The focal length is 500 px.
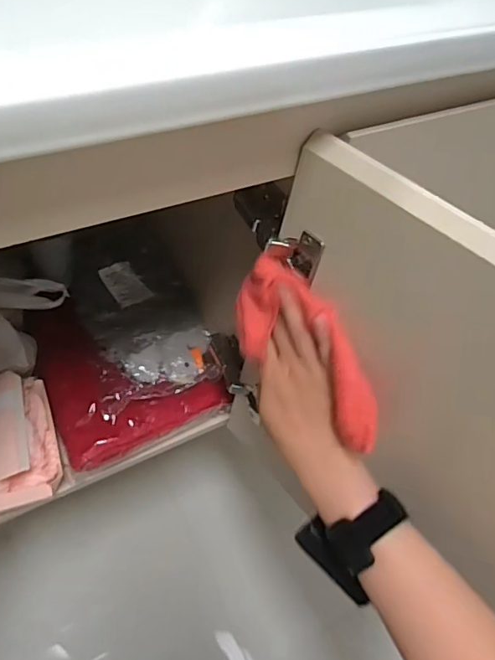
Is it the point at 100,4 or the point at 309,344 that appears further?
the point at 100,4

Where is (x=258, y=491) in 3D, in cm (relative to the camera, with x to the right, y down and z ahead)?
(1.3, 26.7, 88.6)

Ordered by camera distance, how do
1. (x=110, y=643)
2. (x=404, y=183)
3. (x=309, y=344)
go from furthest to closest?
(x=110, y=643) → (x=309, y=344) → (x=404, y=183)

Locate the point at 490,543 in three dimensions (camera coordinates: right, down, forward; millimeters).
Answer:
(217, 191, 507)

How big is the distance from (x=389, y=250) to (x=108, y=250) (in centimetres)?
34.8

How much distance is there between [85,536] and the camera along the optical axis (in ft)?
2.765

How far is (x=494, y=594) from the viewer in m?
0.498

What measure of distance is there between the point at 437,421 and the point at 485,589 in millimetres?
150

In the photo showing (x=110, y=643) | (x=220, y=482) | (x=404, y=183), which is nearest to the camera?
(x=404, y=183)

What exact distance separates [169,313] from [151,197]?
298mm

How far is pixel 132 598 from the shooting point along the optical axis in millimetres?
834

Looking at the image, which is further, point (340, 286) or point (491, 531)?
point (340, 286)

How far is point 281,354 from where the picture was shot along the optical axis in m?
0.434

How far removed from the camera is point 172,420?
58.6 centimetres

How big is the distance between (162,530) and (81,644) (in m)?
0.196

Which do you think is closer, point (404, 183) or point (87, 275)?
point (404, 183)

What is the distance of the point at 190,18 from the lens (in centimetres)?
49.1

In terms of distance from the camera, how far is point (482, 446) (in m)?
0.527

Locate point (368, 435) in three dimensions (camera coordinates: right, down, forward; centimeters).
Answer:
(8.5, 7.4, 38.5)

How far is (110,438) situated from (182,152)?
35.2cm

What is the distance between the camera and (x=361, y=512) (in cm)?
39.8

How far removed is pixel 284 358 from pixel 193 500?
559 mm

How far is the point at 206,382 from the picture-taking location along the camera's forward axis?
60.5cm
